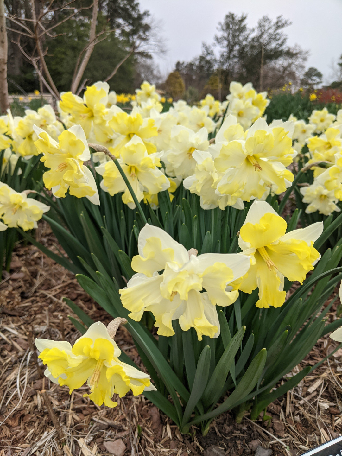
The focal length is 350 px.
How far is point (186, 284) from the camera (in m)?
0.224
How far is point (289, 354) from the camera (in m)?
0.347
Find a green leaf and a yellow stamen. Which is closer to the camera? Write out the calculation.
Green leaf: at (238, 390), depth ~ 30.9 cm
Yellow stamen: at (96, 373), depth ~ 24.3 cm
Depths: 24.3 < 30.9
Closer: yellow stamen
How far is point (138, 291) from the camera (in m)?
0.247
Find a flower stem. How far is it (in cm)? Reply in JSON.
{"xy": [123, 176], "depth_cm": 37.4}
